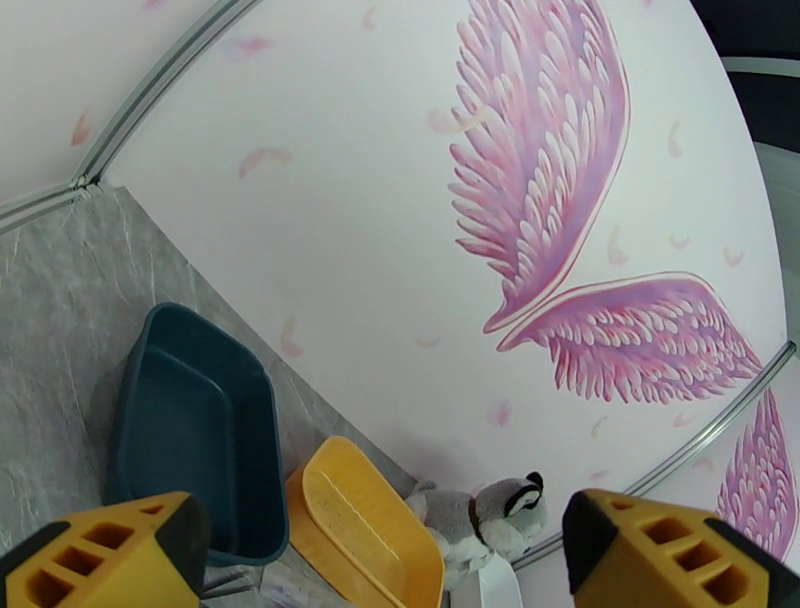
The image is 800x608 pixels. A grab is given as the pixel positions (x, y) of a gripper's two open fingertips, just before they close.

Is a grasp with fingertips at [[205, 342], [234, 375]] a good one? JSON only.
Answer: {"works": false, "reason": "finger_hits_object"}

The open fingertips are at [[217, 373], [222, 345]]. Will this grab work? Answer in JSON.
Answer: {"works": true}

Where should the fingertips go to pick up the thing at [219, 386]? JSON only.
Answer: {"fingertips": [[102, 349], [148, 390]]}

